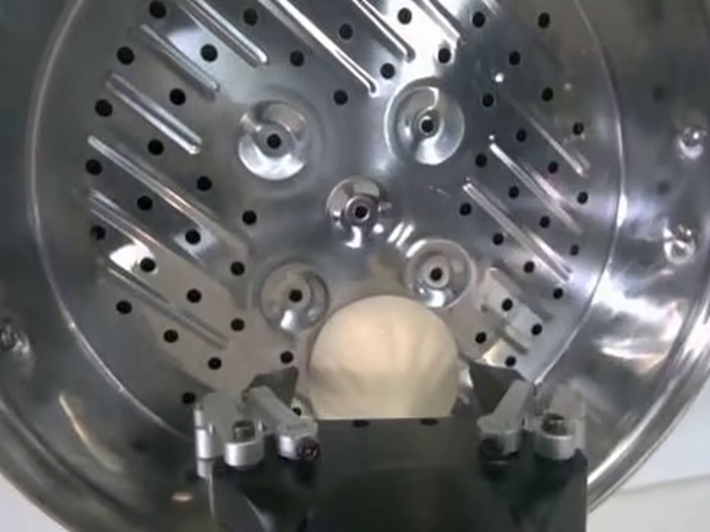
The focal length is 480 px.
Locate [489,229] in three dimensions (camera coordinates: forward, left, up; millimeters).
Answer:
(243, -69, 19)

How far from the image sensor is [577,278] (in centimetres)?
25.2

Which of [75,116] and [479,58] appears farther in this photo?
[479,58]

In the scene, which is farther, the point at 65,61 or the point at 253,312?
the point at 253,312

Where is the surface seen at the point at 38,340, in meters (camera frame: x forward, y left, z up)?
(0.193, 0.126, -0.030)

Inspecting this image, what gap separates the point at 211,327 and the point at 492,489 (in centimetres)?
15.1

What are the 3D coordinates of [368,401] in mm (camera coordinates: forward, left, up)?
(226, -6, -64)

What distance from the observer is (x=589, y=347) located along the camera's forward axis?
0.796ft

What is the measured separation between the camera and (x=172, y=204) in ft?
0.712

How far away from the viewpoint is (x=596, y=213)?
24.6 centimetres

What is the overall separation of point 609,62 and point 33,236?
27.1 centimetres

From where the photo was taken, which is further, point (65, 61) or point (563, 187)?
point (563, 187)

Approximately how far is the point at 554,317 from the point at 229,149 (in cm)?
18.7

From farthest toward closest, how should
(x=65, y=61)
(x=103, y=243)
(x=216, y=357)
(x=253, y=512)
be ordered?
(x=216, y=357) > (x=103, y=243) > (x=65, y=61) > (x=253, y=512)

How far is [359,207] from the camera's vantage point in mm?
231

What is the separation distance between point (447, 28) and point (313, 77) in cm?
6.7

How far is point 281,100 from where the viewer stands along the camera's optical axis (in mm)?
214

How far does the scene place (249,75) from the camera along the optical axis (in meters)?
0.210

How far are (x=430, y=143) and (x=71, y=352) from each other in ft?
0.615

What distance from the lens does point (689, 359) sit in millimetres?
194

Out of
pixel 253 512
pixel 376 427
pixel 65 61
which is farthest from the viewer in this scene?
pixel 65 61

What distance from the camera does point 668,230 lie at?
0.696ft

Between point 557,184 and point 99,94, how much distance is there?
0.217 meters
